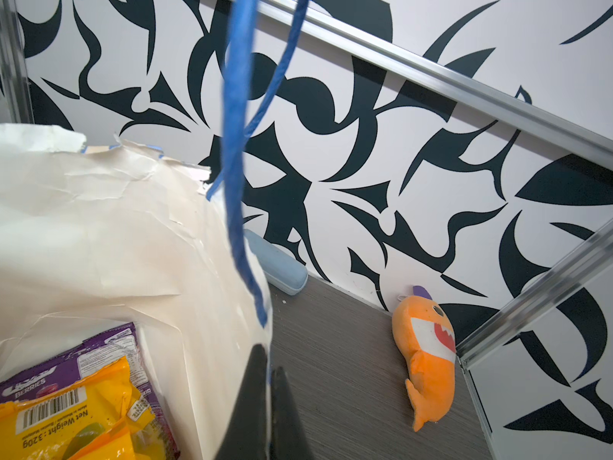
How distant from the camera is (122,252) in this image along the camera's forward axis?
18.6cm

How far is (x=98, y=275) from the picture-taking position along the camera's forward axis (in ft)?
0.64

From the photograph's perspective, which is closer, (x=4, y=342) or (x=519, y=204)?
(x=4, y=342)

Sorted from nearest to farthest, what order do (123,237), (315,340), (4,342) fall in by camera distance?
1. (123,237)
2. (4,342)
3. (315,340)

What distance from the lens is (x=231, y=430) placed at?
62 millimetres

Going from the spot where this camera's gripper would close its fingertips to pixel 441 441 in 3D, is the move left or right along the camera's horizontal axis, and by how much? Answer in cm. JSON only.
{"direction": "right", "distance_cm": 21.6}

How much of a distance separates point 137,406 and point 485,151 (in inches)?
22.86

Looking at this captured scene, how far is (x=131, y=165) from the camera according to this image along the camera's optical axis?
5.72 inches

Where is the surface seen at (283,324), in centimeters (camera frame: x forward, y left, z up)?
(45.4, 4.4, -15.7)

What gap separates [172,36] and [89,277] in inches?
18.17

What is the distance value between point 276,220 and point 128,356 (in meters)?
0.40

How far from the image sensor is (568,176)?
469mm

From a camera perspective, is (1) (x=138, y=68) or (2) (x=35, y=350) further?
(1) (x=138, y=68)

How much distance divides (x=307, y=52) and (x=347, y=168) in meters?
0.20

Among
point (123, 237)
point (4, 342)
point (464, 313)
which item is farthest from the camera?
point (464, 313)

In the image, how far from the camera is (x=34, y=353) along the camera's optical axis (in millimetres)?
214

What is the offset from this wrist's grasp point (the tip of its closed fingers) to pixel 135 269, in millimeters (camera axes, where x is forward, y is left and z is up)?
(104, 132, 21)

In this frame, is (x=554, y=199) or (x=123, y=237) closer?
(x=123, y=237)

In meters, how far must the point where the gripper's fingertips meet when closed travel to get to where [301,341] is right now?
0.37

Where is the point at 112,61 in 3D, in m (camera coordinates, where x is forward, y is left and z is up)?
(0.494, 0.402, 0.325)

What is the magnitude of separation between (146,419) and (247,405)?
210 millimetres

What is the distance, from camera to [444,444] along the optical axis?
1.371ft

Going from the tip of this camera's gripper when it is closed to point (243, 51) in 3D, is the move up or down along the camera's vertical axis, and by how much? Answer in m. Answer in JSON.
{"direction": "up", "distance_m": 0.084}

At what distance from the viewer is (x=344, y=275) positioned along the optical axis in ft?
2.05

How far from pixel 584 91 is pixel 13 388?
2.446 feet

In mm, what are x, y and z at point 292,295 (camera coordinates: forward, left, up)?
(515, 32, -123)

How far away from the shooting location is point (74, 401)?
19.0cm
